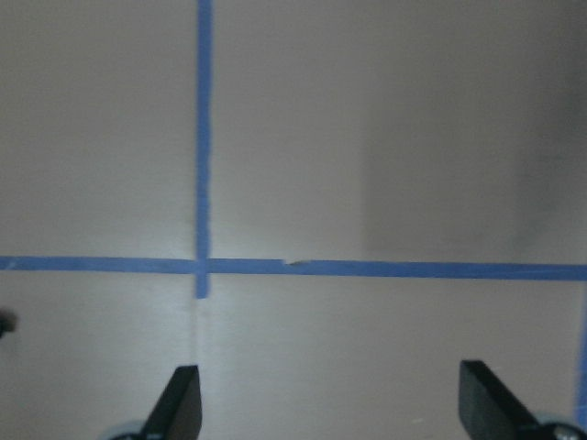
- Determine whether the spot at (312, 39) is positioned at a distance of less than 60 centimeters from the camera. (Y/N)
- Y
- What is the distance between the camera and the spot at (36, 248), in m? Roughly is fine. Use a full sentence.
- The estimated depth of the spot at (36, 248) from the camera is 0.30 meters.
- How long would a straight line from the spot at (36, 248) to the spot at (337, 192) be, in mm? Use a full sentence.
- The real-world distance between the spot at (36, 248) and the spot at (337, 192) is approximately 213 millimeters.
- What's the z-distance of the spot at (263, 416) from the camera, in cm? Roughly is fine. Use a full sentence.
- The spot at (263, 416) has a depth from the camera of 29 centimeters.
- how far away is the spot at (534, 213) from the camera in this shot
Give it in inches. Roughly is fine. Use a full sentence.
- The spot at (534, 213) is at a depth of 10 inches.
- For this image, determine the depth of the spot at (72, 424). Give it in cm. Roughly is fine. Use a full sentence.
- In this image, the depth of the spot at (72, 424) is roughly 31 centimeters.
